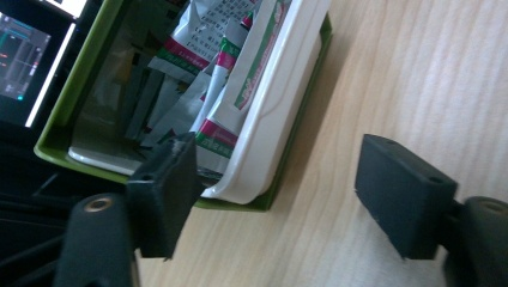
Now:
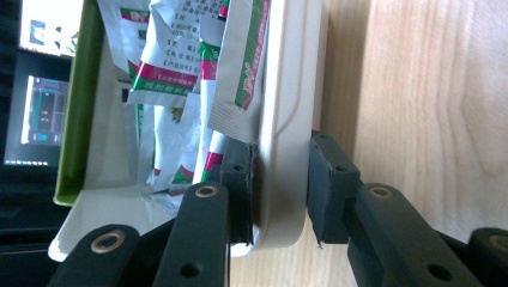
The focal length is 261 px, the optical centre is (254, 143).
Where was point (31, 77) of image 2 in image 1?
[1, 13]
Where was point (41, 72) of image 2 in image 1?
[14, 11]
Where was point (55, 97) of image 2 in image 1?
[22, 43]
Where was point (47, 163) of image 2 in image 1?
out of view
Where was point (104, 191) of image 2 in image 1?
[104, 156]
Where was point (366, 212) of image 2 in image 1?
on the gripper
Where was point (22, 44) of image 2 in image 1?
out of view
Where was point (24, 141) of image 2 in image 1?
out of view
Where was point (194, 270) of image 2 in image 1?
on the gripper
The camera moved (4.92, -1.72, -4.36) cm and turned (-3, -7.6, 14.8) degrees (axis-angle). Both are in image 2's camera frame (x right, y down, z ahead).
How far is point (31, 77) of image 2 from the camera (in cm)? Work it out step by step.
In image 1: (1, 13)
Lens distortion: small
Corrected for the turn = (1, 13) rotated by (3, 7.6, -14.8) degrees = (34, 71)
Parallax in y = 71 − 77 = -6 px, too small to triangulate
Estimated depth ≈ 138.6 cm
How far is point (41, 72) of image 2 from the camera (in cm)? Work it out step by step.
In image 1: (14, 11)
Lens distortion: small
Corrected for the turn = (14, 11) rotated by (3, 7.6, -14.8) degrees = (43, 66)
Parallax in y = 66 − 72 = -6 px, too small to triangulate
Estimated depth ≈ 138.7 cm
